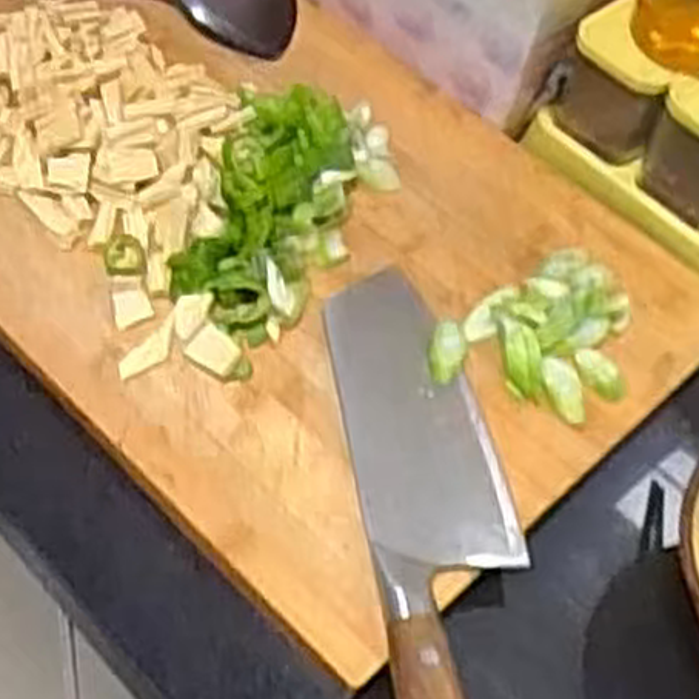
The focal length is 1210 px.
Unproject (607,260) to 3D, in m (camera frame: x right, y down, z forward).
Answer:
(0.147, -0.051, 0.715)

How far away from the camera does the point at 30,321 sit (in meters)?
0.645

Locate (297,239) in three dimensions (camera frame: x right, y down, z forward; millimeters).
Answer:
(-30, -63, 691)

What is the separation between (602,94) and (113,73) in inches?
11.83

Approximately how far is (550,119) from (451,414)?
0.227m

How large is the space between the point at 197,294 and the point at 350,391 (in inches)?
3.89

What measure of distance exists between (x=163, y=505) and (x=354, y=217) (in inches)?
8.66

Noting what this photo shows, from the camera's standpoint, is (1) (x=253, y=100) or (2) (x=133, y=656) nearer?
(2) (x=133, y=656)

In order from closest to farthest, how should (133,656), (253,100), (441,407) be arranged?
(133,656), (441,407), (253,100)

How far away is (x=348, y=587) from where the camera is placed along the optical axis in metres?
0.588

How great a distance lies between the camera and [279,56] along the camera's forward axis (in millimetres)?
786

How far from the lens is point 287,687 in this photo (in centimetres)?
57.5

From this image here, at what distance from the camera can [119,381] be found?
2.092 ft

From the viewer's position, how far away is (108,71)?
28.45 inches

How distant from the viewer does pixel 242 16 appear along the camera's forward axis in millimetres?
798

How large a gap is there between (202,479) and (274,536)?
4.7 cm

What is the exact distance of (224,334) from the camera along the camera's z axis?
0.655 m

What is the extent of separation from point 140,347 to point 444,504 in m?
0.179

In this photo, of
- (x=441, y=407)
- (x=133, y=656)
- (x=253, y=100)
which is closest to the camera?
(x=133, y=656)

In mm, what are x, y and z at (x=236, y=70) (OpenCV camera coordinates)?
(-72, -177, 764)

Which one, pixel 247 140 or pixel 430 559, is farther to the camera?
pixel 247 140

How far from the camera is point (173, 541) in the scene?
1.979ft

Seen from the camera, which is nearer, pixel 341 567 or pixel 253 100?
pixel 341 567
